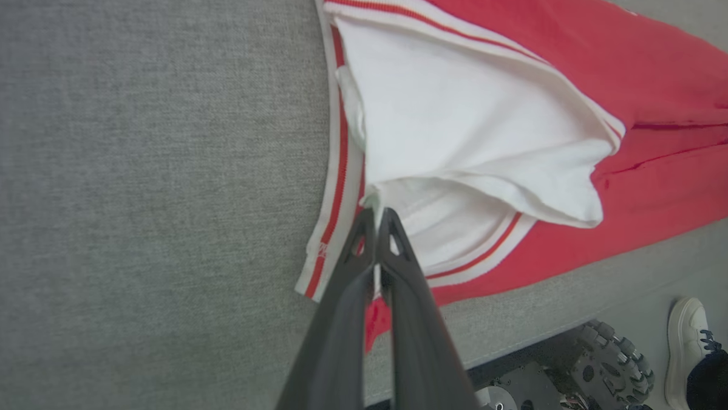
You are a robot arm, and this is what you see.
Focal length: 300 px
**Question:** Tell me how far into the scene the garment at [646, 68] sits, measured from the camera. A rough figure will do.
**Answer:** 187 mm

**Question:** Guess how far the point at [625, 189] is from the lens. A rough figure will do.
**Answer:** 180 mm

**Question:** What's the depth to the point at [452, 285]? A rough figure will do.
**Answer:** 152 mm

**Question:** Report the depth value at the point at [670, 48]. A rough figure will do.
**Answer:** 194 mm

**Question:** Let me know the depth of the point at [290, 123]. A rough figure will do.
**Answer:** 125 mm

**Question:** Could you estimate how far the point at [541, 16] is from the camera? A rough figure will do.
**Answer:** 155 mm

**Question:** Tell me how far into the scene the point at [190, 101] sits, measured from the camera. A rough figure will do.
**Answer:** 114 mm

